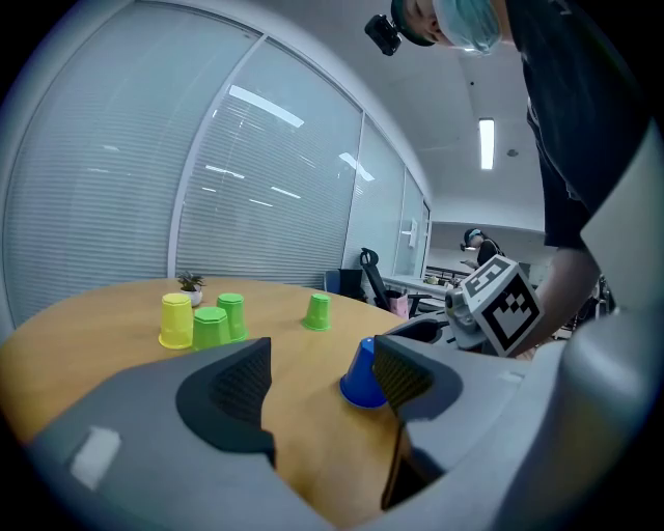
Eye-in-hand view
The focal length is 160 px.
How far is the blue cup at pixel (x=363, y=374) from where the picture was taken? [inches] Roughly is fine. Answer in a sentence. The range from the camera to the blue cup at pixel (x=363, y=374) is 7 in.
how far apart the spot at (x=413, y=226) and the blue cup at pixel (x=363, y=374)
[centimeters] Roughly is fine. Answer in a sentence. Between the spot at (x=413, y=226) and the blue cup at pixel (x=363, y=374), the distance is 280 cm.
